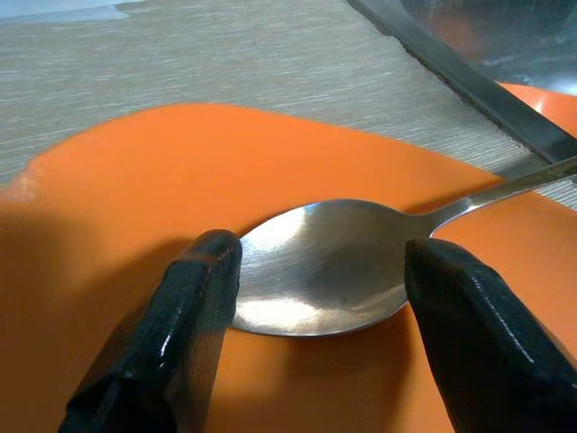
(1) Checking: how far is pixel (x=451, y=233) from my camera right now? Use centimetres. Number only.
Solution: 12.2
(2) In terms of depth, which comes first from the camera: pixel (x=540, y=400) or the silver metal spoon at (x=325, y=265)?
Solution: pixel (x=540, y=400)
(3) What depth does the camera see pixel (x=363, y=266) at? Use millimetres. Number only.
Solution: 114
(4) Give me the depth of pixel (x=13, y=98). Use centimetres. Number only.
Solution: 17.0
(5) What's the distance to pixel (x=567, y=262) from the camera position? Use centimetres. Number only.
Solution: 11.4
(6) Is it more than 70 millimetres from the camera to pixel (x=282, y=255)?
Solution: Yes.
